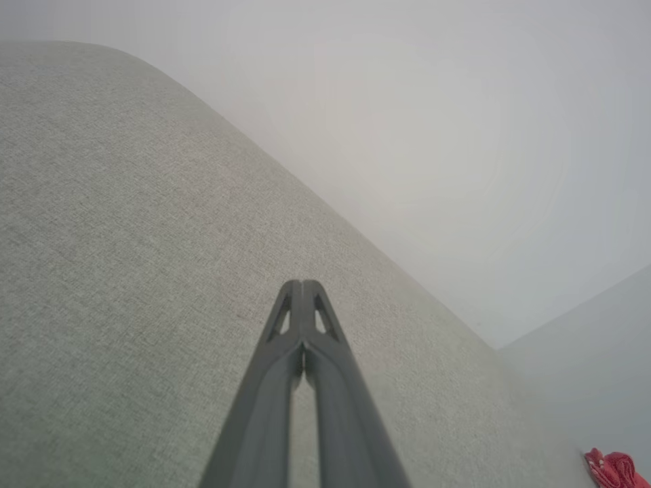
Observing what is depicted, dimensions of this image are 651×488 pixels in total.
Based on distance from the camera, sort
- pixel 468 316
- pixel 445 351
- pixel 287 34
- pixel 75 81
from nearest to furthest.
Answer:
pixel 75 81 → pixel 445 351 → pixel 287 34 → pixel 468 316

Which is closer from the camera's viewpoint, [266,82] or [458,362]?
[458,362]

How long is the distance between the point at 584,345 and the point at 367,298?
795 mm

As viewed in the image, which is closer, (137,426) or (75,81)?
(137,426)

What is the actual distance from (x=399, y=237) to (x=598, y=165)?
1.256ft

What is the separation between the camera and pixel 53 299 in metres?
0.159

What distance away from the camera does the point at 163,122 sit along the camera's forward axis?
1.082 feet

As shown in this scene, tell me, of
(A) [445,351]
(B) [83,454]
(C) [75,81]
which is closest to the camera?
(B) [83,454]

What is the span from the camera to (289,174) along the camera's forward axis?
0.460 m

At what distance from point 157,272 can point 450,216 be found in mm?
619

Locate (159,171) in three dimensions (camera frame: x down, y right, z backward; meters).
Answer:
(-0.061, -0.139, -0.271)

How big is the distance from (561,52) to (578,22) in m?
0.045

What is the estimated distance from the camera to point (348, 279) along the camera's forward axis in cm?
34.6

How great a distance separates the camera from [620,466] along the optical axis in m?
0.504

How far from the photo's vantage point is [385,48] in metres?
0.556

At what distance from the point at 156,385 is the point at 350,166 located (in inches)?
22.32

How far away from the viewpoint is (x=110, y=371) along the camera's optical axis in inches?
6.27

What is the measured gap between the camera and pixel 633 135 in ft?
1.910

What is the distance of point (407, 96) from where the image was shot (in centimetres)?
59.1

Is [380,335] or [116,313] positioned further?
[380,335]

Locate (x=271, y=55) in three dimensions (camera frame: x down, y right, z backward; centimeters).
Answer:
(-33.9, -9.6, -58.0)

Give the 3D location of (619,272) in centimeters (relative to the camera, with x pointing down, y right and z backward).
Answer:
(6.1, 63.0, -72.9)

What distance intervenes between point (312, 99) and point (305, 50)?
0.273 ft
